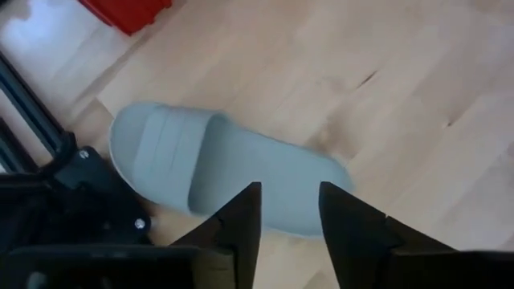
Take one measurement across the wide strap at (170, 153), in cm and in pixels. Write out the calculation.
True size ≈ 9.1 cm
Opposite edges: (157, 203), (183, 107)
Size in the image = sqrt((183 - 157)^2 + (203 - 107)^2) = 99 px
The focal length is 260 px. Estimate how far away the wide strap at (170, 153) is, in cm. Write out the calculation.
Depth = focal length * true size / size in the image = 260 * 9.1 / 99 = 23.9 cm
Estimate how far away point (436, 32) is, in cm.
26.7
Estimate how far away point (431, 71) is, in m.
0.261
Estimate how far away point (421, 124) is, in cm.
25.4
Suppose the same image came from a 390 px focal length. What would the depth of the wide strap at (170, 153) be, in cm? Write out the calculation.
Depth = focal length * true size / size in the image = 390 * 9.1 / 99 = 35.8 cm
